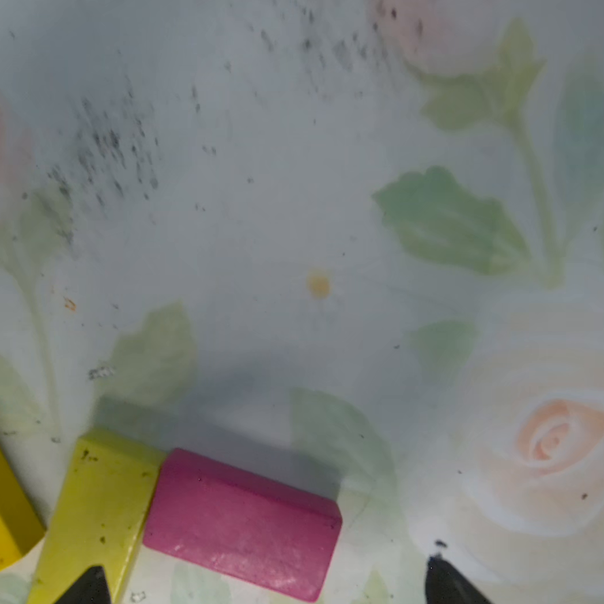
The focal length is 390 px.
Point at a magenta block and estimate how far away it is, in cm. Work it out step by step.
Position in the image: (231, 521)
Edges: (154, 494), (331, 555)
Span in pixels = √((331 − 154)² + (555 − 494)²) = 187 px
Actual span ≈ 5.9 cm
Depth = focal length × actual span ÷ span in pixels = 390 × 5.9 ÷ 187 = 12.3 cm
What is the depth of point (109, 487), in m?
0.124
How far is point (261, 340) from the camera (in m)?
0.133
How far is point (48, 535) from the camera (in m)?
0.128
